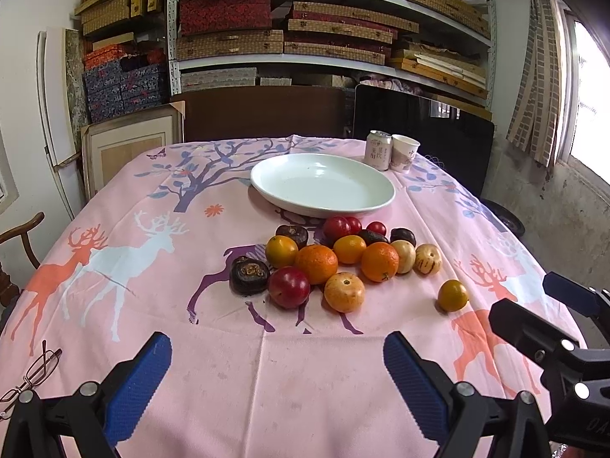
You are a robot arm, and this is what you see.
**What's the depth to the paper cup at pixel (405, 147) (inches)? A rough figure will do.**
approx. 20 inches

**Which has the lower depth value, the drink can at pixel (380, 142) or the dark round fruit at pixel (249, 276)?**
the dark round fruit

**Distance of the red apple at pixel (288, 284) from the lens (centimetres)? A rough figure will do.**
approx. 24 centimetres

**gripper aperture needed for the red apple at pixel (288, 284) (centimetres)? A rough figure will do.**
approx. 4 centimetres

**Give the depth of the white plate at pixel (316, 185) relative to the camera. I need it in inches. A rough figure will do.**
approx. 18 inches

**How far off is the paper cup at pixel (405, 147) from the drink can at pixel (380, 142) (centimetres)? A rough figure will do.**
approx. 7 centimetres

